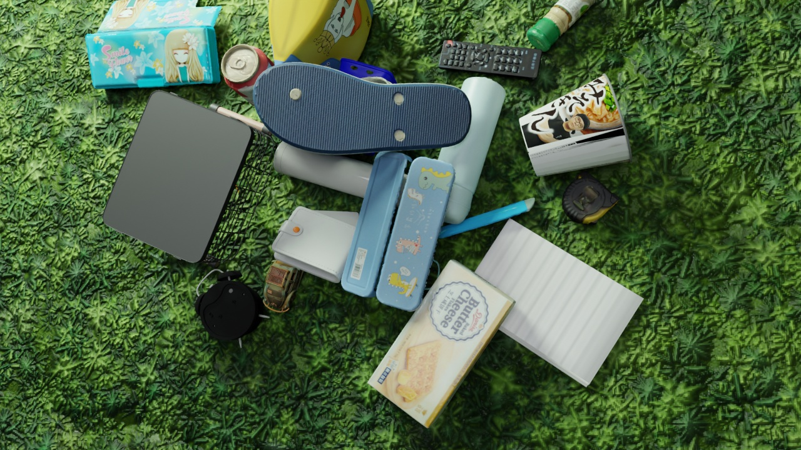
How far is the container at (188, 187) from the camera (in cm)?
85.3
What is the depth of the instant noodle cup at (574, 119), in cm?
78.4
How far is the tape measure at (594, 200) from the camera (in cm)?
79.8
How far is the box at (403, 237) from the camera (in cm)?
78.5
